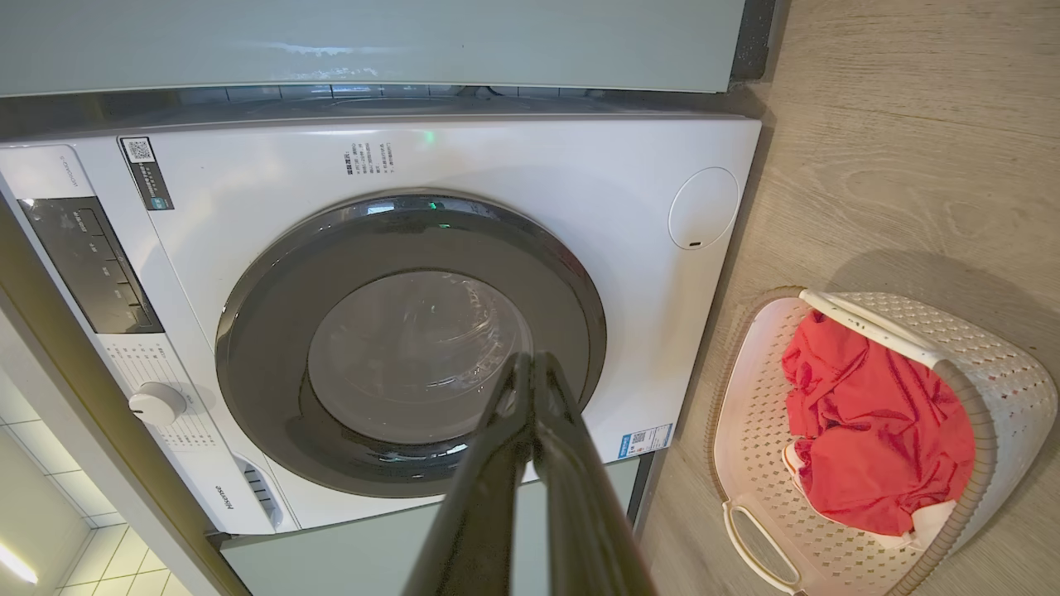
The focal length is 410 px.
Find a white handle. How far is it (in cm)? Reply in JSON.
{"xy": [758, 537], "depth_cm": 45.7}
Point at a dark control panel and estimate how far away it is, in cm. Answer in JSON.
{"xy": [88, 264], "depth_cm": 40.0}
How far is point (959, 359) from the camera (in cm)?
26.3
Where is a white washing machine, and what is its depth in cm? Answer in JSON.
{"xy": [274, 198], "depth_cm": 41.1}
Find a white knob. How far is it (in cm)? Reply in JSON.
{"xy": [156, 404], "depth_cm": 46.6}
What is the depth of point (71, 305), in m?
0.416
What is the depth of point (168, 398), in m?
0.469
